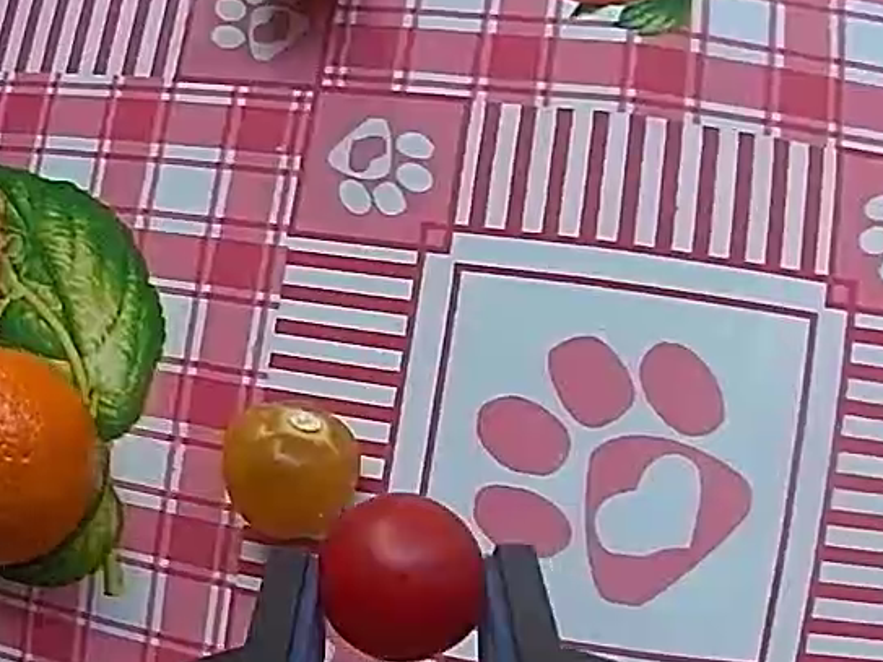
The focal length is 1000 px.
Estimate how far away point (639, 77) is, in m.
0.174
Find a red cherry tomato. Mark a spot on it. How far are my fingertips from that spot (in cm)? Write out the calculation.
Where the fingertips would meet: pixel (403, 602), depth ≈ 12.9 cm
Red cherry tomato: pixel (397, 557), depth ≈ 11.2 cm
Forward = object depth − fingertip depth = 11.2 − 12.9 = -1.7 cm
Right of the fingertips ≈ -0.1 cm
Down from the fingertips ≈ -1.0 cm
Straight-line distance = √(forward² + right² + down²) = √((-1.7)² + (-0.1)² + (-1.0)²) = 2.0 cm
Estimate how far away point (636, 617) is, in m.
0.164
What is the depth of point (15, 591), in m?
0.189
